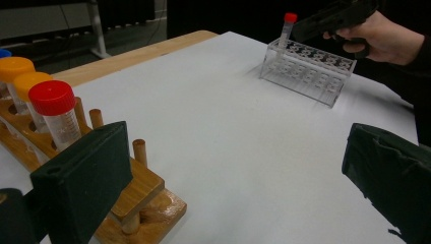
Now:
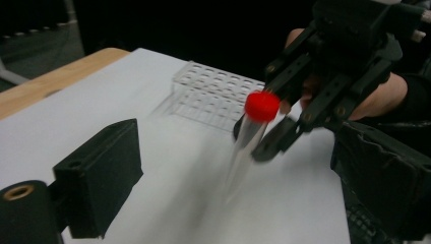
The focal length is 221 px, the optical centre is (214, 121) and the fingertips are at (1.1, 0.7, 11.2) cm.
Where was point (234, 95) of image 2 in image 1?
[319, 65]
